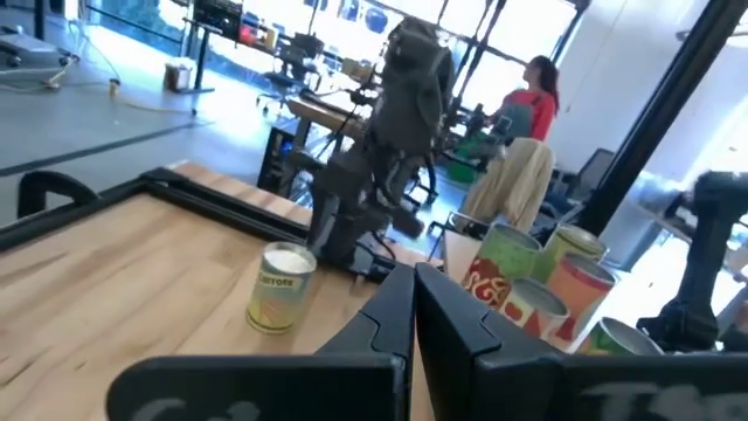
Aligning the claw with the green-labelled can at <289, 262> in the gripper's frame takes 12.0 centimetres to the left and 15.9 centimetres down.
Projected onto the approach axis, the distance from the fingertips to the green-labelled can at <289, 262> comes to 32.0 centimetres.
